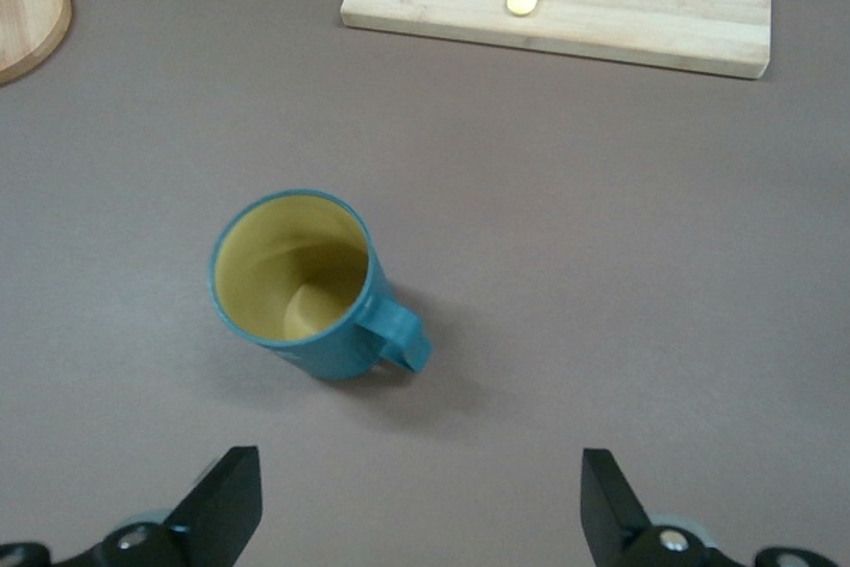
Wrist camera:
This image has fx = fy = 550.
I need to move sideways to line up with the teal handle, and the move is two centimetres left.
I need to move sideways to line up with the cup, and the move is nine centimetres left.
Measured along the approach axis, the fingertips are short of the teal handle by ten centimetres.
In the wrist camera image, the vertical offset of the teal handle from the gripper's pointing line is three centimetres up.
